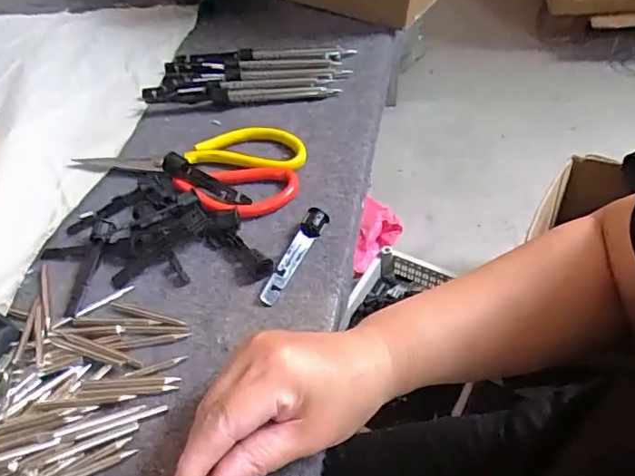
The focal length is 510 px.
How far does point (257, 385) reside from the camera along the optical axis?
0.763 feet

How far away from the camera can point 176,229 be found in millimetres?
384

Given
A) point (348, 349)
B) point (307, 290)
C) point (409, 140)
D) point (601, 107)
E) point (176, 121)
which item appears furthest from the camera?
point (601, 107)

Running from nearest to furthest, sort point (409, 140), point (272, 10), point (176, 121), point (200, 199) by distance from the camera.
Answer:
point (200, 199) < point (176, 121) < point (272, 10) < point (409, 140)

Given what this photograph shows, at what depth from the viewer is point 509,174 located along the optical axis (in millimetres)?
1394

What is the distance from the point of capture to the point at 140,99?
53.0 centimetres

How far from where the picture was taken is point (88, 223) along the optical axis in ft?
1.37

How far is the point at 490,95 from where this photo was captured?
1649 millimetres

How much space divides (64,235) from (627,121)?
167.6 cm

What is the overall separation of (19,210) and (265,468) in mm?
332

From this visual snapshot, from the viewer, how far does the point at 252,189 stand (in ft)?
1.43

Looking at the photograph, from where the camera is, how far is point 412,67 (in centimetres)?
163.5

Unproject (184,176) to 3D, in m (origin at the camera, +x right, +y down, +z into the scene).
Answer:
(-0.113, -0.052, 0.433)

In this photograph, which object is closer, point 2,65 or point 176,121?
point 176,121

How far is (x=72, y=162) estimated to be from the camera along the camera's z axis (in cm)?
47.1

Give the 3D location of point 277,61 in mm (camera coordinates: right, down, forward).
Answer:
(-43, -189, 550)

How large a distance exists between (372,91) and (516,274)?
10.98 inches

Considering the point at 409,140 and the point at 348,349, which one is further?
the point at 409,140

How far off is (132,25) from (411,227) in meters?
0.74

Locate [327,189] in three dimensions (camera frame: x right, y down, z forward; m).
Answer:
(0.008, -0.041, 0.431)

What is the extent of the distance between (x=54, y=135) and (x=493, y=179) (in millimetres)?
1138

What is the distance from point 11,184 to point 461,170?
1.15 metres
